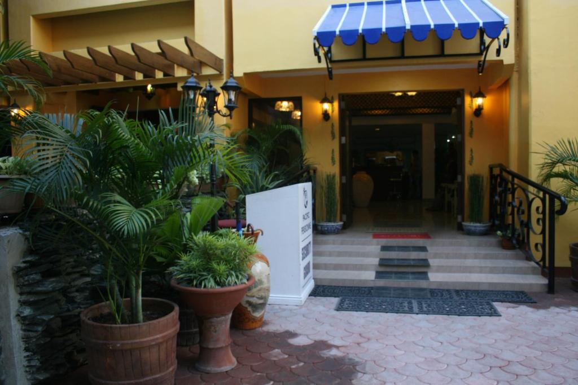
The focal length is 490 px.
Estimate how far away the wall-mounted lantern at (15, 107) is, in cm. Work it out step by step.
Endpoints: (10, 104), (18, 114)
Physical span ≈ 9.2 cm
Span in pixels = √((18 − 10)² + (114 − 104)²) = 13 px
Depth = focal length × physical span ÷ span in pixels = 490 × 9.2 ÷ 13 = 346.8 cm
